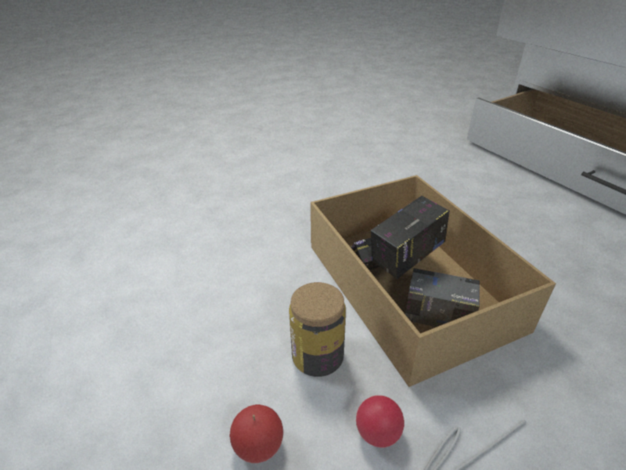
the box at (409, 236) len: 15.5 centimetres.
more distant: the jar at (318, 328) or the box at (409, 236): The box.
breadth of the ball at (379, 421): 6.3 centimetres.
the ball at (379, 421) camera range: 56.3 centimetres.
